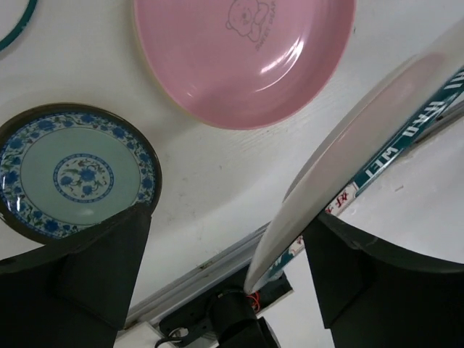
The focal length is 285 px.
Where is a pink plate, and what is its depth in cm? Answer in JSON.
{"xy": [284, 58], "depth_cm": 29.5}
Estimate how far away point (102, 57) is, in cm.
24.9
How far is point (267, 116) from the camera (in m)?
0.302
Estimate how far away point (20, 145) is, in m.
0.245
